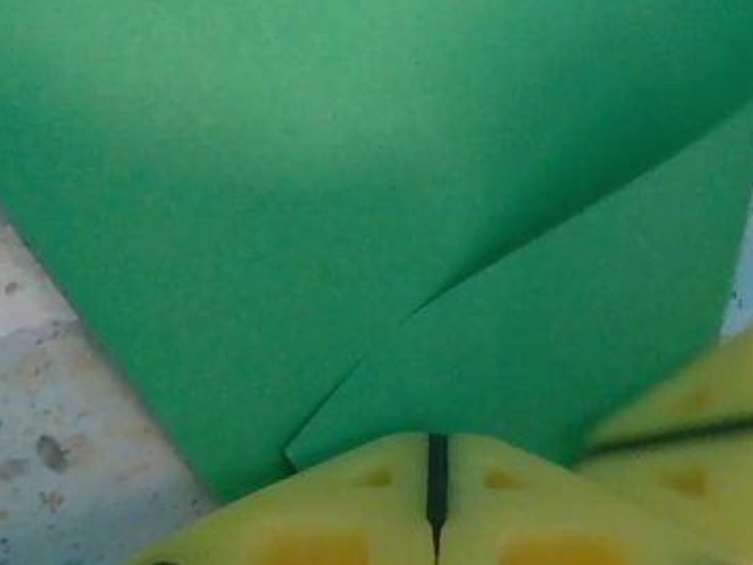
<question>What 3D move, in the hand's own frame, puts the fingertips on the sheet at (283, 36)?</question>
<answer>1.6 centimeters left, 4.8 centimeters up and 1.3 centimeters forward</answer>
